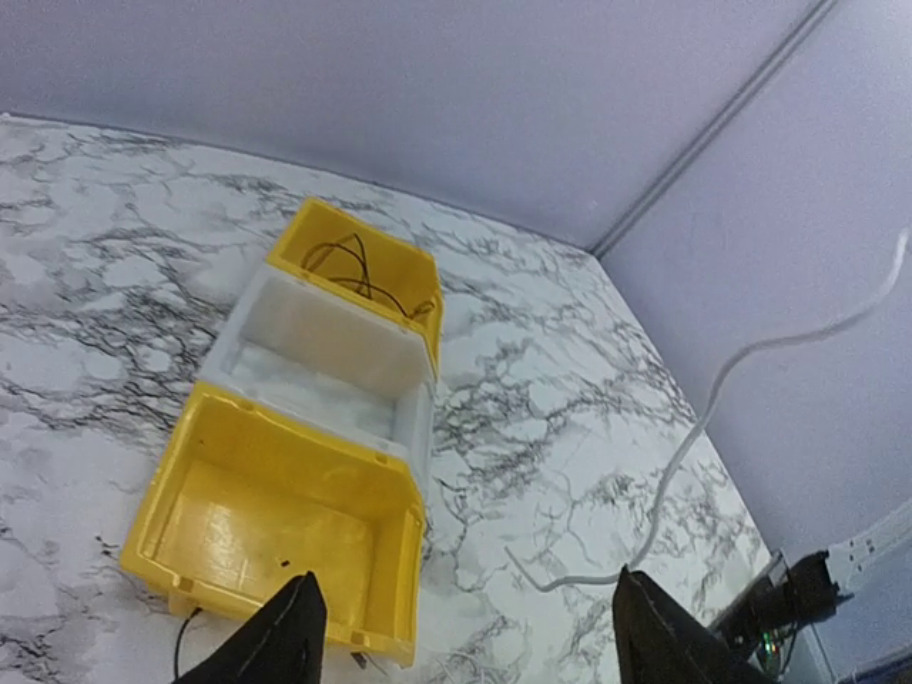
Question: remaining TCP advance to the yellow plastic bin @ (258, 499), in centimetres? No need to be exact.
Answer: About 17 cm, forward only.

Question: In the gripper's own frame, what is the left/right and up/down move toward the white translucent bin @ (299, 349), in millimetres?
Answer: Shift 140 mm to the left and 73 mm down.

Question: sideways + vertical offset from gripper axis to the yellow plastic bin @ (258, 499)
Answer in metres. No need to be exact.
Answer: In the end effector's frame, pointing the fingers straight at the yellow plastic bin @ (258, 499) calls for a shift of 0.14 m to the left and 0.13 m down.

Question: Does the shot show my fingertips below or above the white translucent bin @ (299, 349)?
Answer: In the shot, the fingertips are below the white translucent bin @ (299, 349).

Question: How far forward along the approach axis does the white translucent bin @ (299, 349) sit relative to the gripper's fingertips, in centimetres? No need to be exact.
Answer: 29 cm in the pointing direction.

